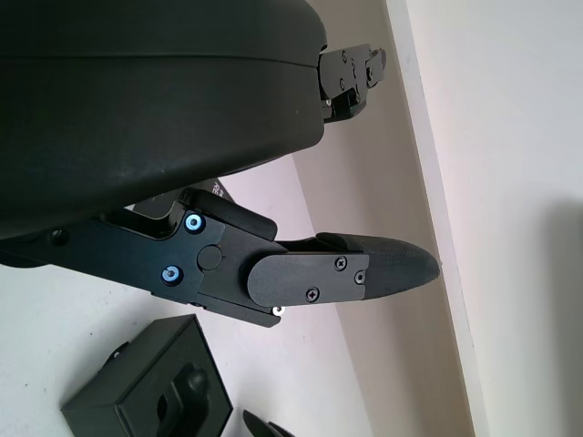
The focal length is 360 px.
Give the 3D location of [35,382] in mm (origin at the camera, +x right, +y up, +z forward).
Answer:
(-136, -90, 189)

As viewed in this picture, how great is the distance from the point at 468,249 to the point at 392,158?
22.6 centimetres

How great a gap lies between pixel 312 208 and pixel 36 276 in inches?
19.98

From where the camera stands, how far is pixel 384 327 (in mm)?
719

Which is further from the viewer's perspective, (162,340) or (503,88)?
(503,88)

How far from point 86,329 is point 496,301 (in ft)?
2.309

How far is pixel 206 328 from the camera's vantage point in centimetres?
33.7

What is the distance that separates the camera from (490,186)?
61.7 cm

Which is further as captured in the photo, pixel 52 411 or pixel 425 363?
pixel 425 363

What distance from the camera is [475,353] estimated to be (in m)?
0.719

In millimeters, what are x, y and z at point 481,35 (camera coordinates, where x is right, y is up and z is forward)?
(295, 279, 548)

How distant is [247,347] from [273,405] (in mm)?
85

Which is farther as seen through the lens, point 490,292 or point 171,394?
point 490,292

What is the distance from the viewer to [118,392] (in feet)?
0.629

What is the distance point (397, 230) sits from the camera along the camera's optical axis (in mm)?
658

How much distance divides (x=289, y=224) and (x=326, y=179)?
12.0 cm

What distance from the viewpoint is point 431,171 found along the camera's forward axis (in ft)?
2.005

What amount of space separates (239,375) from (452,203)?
47.1 cm

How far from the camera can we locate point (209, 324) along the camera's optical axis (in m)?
0.343

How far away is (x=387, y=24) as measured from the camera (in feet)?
1.813

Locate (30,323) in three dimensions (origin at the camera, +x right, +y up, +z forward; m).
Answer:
(-0.142, -0.059, 0.193)
